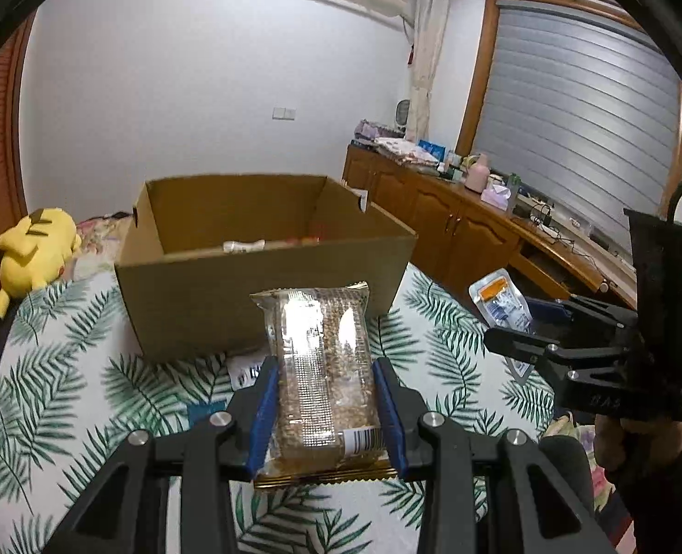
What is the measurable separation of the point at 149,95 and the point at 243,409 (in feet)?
6.593

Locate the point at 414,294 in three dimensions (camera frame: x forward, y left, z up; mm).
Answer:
(449, -120, -27)

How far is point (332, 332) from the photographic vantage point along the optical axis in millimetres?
126

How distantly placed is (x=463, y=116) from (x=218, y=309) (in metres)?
2.100

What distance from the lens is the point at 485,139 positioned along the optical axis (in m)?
1.635

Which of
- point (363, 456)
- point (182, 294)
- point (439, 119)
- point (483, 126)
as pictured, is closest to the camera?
point (363, 456)

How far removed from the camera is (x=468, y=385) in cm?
30.6

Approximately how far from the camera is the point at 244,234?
0.456 m

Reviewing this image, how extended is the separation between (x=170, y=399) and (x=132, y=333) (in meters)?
0.107

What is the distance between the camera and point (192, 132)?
1.525m

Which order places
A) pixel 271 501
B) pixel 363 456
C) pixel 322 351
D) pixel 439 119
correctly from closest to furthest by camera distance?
1. pixel 363 456
2. pixel 322 351
3. pixel 271 501
4. pixel 439 119

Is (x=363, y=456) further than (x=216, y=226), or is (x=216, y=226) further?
(x=216, y=226)

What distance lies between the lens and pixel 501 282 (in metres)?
0.200

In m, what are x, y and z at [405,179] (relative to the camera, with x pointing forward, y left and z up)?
(1.747, -0.424, 0.639)

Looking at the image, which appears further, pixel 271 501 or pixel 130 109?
pixel 130 109

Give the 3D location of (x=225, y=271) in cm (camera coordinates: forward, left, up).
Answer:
(21.8, 9.4, 0.5)

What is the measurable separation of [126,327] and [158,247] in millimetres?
146

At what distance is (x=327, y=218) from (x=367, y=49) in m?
2.156

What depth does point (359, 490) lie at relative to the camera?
18.4 cm

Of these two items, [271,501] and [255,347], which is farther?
[255,347]

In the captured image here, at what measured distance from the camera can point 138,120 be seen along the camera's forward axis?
4.112 feet

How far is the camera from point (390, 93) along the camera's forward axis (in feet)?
6.780

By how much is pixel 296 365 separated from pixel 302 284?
16.3 centimetres
